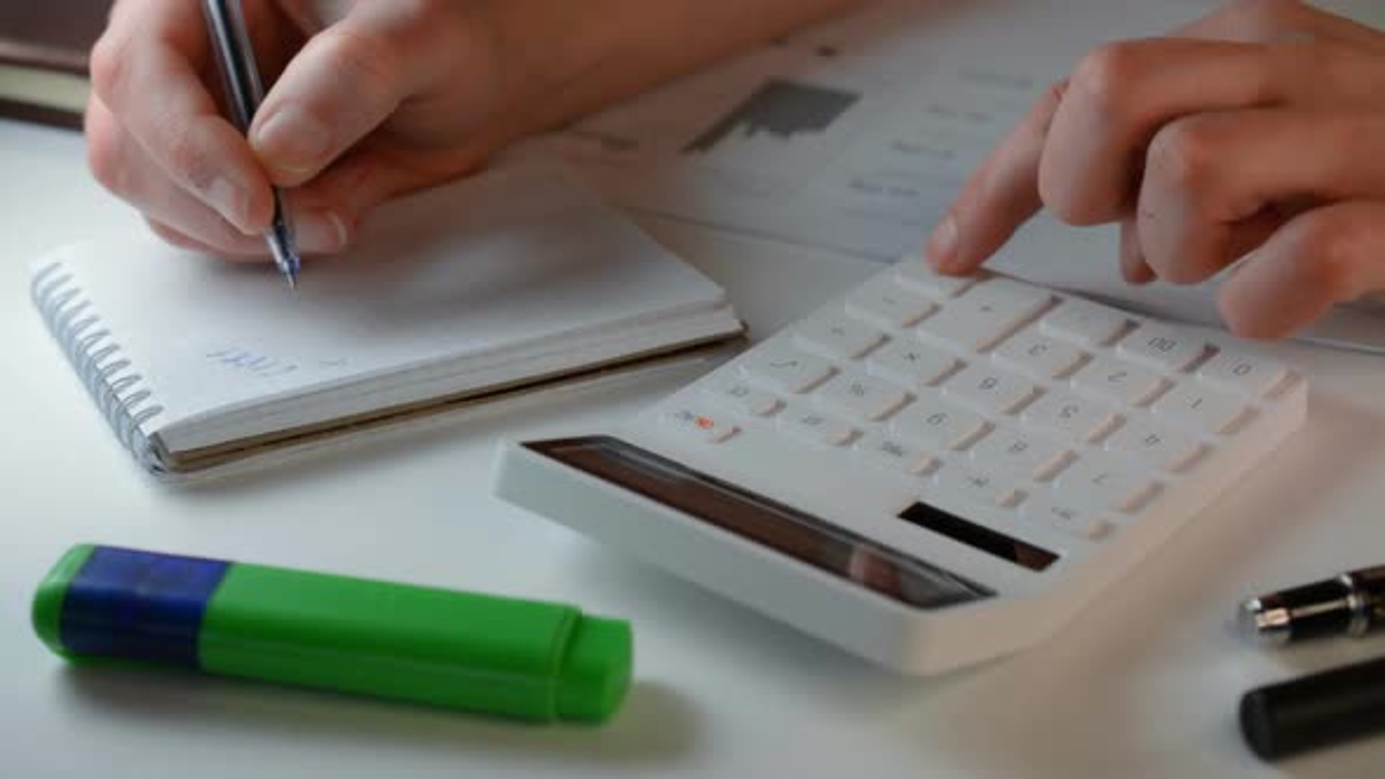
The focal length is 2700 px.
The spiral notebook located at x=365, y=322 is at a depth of 0.57 m.
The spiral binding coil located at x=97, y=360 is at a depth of 0.56 m.
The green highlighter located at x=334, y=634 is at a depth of 0.46 m.
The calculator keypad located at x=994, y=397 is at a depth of 0.53 m.
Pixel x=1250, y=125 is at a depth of 0.54 m.
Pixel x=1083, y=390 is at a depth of 0.53 m.
